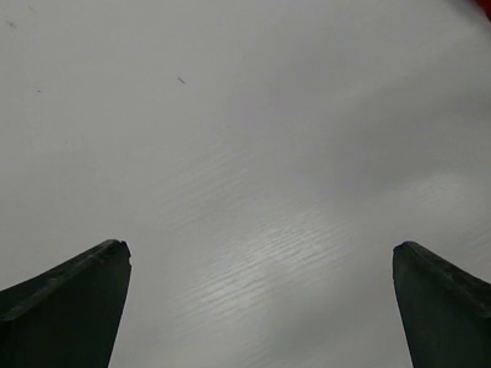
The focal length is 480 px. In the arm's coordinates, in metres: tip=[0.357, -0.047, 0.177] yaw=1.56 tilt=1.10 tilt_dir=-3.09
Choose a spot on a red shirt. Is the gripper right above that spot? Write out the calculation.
Red shirt: at (484, 6)
Spot straight below the gripper: (304, 272)
Offset right in the image: about 0.123 m
Offset up in the image: about 0.168 m
Image right, in the arm's axes = (cos(yaw), sin(yaw)) = (cos(1.56), sin(1.56)) = (0.011, 1.000)
Image up, in the arm's axes = (-sin(yaw), cos(yaw)) = (-1.000, 0.011)
Move = offset right * image right + offset up * image up = 0.123 * (0.011, 1.000) + 0.168 * (-1.000, 0.011) = (-0.167, 0.125) m
Target = tip + move = (0.357, -0.047) + (-0.167, 0.125) = (0.190, 0.078) m
Length of the move = sqrt((-0.167)^2 + 0.125^2) = 0.209 m
Lined up (within 0.02 m)? 0.209 >= 0.02, so no
